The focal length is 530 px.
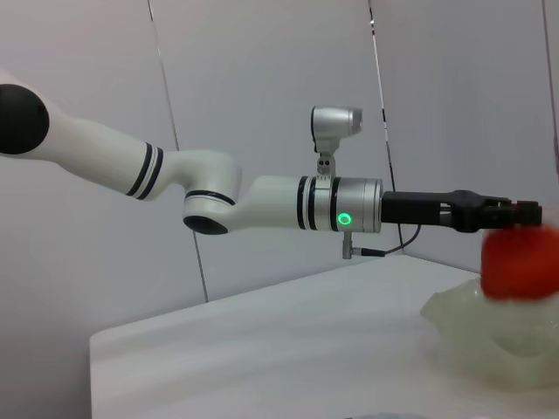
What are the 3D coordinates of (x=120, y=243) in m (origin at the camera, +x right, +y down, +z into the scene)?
(-0.273, 0.054, 0.877)

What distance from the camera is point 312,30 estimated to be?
0.96 metres

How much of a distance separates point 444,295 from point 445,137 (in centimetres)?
33.8

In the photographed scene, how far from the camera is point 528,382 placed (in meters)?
0.47

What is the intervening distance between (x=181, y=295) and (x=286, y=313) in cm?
21.7

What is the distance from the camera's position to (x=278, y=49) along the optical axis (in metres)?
0.94

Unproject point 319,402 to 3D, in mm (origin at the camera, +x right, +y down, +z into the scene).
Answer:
(33, 188, 520)

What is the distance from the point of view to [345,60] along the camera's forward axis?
0.99 metres

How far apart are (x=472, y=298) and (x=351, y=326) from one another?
16.6cm

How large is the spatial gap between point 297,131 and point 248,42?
17.7 cm

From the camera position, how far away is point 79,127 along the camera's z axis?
0.52m

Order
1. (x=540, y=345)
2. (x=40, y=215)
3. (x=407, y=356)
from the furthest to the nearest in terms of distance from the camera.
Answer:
(x=40, y=215) > (x=407, y=356) > (x=540, y=345)

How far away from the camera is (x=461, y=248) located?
882mm

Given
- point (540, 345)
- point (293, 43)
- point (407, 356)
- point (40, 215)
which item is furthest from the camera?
point (293, 43)

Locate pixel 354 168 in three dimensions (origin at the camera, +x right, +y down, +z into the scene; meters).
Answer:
(0.132, -0.080, 1.014)

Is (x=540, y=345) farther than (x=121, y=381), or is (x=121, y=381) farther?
(x=121, y=381)

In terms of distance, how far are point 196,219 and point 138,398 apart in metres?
0.21

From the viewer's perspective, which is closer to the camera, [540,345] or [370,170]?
[540,345]

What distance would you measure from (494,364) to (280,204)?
0.25 metres

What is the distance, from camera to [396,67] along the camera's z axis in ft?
3.11

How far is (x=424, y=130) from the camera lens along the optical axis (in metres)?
0.91

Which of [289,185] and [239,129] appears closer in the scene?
[289,185]

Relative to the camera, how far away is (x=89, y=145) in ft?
1.73
